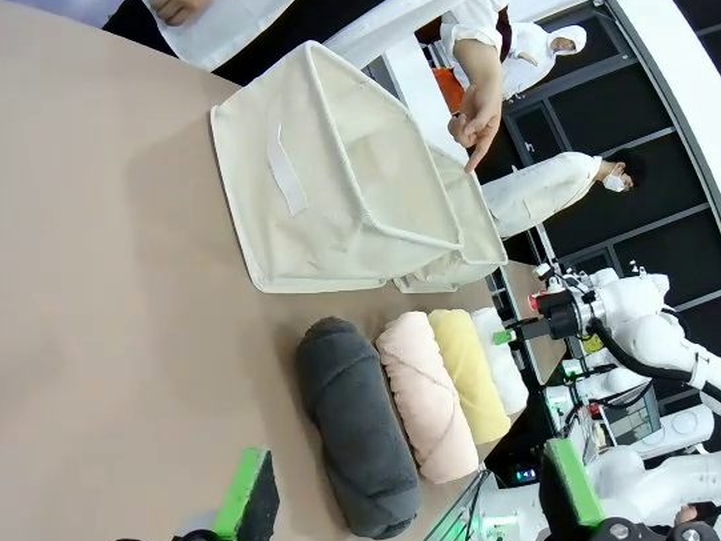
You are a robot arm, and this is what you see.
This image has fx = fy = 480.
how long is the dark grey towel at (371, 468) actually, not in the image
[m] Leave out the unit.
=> 0.212
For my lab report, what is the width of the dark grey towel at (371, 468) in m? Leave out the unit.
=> 0.071
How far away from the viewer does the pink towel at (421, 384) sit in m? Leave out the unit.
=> 0.582
